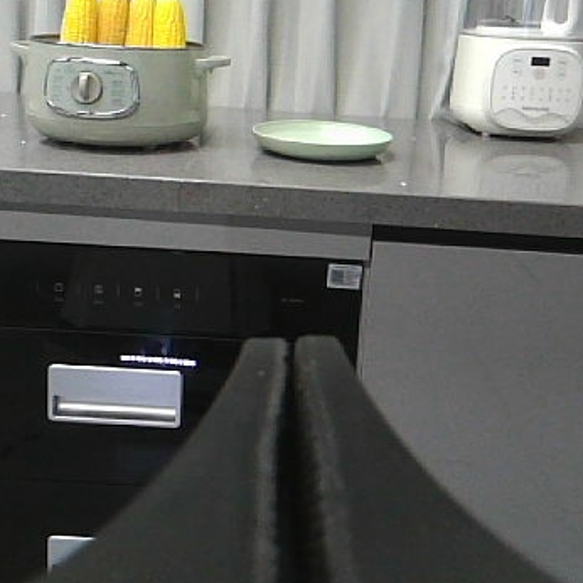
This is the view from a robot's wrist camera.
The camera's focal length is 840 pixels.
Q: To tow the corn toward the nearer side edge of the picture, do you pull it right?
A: no
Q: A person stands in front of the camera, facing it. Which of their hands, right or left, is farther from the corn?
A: left
